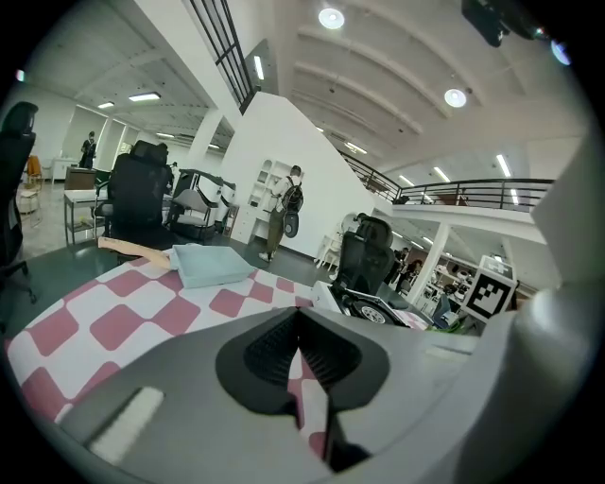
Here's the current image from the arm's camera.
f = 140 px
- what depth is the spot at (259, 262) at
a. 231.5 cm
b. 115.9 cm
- a. 231.5 cm
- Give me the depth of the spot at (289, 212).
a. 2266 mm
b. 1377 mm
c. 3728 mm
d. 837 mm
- a. 2266 mm
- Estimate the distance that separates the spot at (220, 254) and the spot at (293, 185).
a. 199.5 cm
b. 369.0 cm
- a. 199.5 cm
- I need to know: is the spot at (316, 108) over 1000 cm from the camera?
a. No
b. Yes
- a. No
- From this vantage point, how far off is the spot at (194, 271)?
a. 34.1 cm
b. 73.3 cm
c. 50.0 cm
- a. 34.1 cm
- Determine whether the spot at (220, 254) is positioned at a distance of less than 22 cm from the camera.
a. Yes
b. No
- b. No
